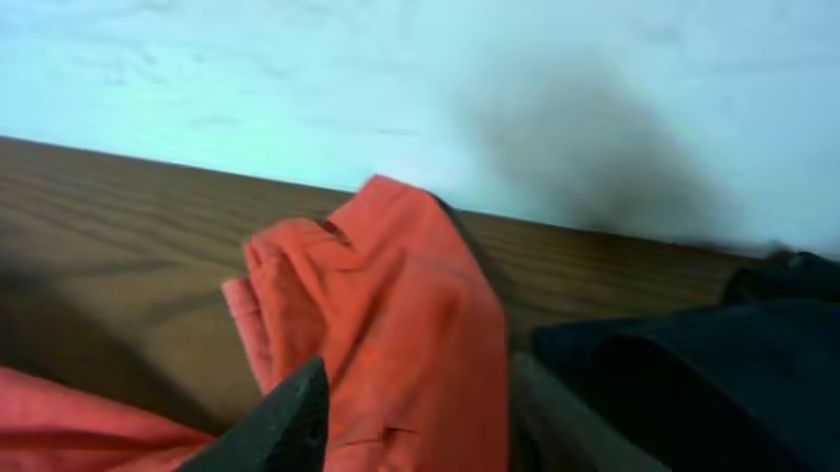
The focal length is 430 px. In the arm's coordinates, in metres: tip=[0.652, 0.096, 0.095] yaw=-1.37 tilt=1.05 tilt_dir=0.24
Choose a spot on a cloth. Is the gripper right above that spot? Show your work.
Cloth: pixel (365, 294)
Where the gripper would land: (428, 446)
Offset right in the image ≈ -0.029 m
Offset up in the image ≈ 0.066 m
Image right, in the arm's axes = (cos(yaw), sin(yaw)) = (cos(-1.37), sin(-1.37)) = (0.199, -0.980)
Image up, in the arm's axes = (-sin(yaw), cos(yaw)) = (0.980, 0.199)
Move = offset right * image right + offset up * image up = -0.029 * (0.199, -0.980) + 0.066 * (0.980, 0.199) = (0.059, 0.042) m
Target = tip + move = (0.652, 0.096) + (0.059, 0.042) = (0.711, 0.138) m
Distance to move = sqrt(0.059^2 + 0.042^2) = 0.072 m
Lined up (within 0.02 m)? 0.072 >= 0.02, so no
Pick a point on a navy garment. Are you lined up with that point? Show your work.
Navy garment: pixel (710, 380)
Where the gripper would land: (428, 446)
Offset right in the image ≈ 0.075 m
Offset up in the image ≈ 0.006 m
Image right, in the arm's axes = (cos(yaw), sin(yaw)) = (cos(-1.37), sin(-1.37)) = (0.199, -0.980)
Image up, in the arm's axes = (-sin(yaw), cos(yaw)) = (0.980, 0.199)
Move = offset right * image right + offset up * image up = 0.075 * (0.199, -0.980) + 0.006 * (0.980, 0.199) = (0.021, -0.072) m
Target = tip + move = (0.652, 0.096) + (0.021, -0.072) = (0.673, 0.024) m
Distance to move = sqrt(0.021^2 + (-0.072)^2) = 0.075 m
Lined up (within 0.02 m)? 0.075 >= 0.02, so no
